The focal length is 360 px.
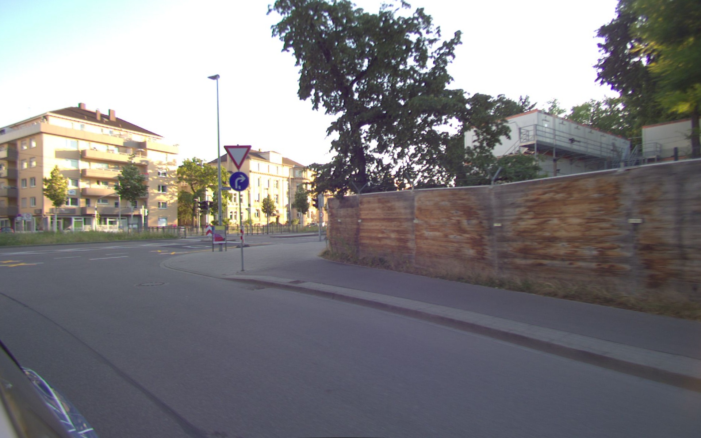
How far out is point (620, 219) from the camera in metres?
5.97

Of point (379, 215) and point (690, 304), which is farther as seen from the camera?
point (379, 215)

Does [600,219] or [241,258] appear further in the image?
[241,258]

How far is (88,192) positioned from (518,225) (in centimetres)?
6244

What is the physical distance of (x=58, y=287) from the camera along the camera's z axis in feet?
27.6

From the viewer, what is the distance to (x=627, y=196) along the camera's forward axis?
5905 mm

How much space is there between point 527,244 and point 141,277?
9863 millimetres

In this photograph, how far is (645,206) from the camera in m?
5.65

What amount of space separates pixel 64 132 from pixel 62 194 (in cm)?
2576

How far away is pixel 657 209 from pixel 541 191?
5.87 ft

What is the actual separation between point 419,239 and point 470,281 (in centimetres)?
206

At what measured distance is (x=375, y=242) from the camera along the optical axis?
11.1 meters

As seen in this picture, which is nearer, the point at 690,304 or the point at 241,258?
the point at 690,304

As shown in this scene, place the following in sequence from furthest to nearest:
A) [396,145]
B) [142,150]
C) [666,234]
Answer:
1. [142,150]
2. [396,145]
3. [666,234]

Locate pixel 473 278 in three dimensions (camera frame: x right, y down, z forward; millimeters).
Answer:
(2845, 1304, 8072)

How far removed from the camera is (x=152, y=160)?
62947mm

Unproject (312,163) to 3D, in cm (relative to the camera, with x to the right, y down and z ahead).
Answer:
(-117, -190, 1311)

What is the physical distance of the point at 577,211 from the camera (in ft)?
21.3

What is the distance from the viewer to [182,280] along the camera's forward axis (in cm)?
970

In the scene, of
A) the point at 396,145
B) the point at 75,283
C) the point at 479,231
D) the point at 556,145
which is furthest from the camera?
the point at 556,145

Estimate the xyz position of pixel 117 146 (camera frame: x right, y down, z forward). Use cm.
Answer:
(-3676, -1109, 5878)

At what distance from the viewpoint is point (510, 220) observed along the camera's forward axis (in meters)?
7.55

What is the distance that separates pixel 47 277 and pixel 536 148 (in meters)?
27.0
